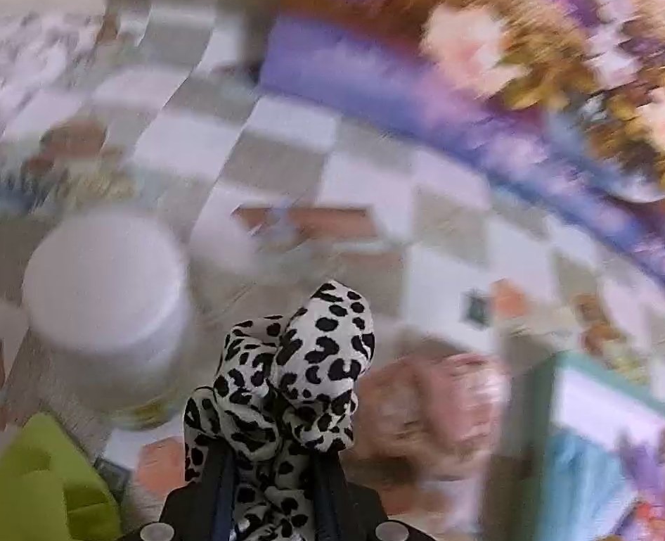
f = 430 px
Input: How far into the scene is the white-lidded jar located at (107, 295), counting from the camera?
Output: 0.107 m
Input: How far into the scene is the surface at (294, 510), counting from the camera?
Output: 0.098 m
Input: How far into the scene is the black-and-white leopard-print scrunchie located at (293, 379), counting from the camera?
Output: 0.103 m
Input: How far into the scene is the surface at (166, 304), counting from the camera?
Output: 0.111 m
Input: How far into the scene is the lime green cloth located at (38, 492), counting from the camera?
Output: 0.131 m
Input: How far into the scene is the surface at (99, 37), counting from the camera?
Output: 0.338 m
